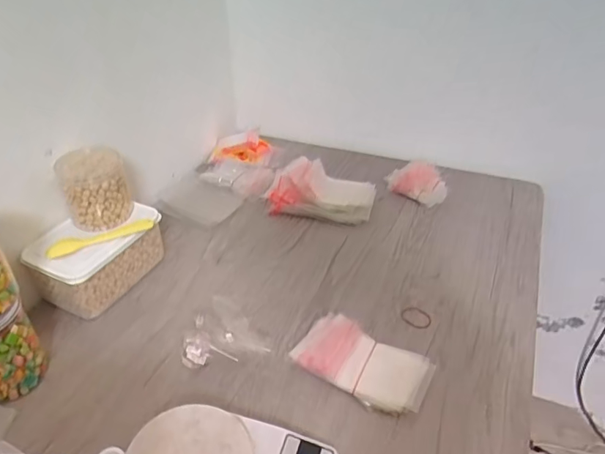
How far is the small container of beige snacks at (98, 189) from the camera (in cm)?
75.6
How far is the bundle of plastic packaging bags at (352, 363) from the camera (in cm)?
64.7
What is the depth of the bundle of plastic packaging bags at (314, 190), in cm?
94.1
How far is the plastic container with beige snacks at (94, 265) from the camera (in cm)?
77.2
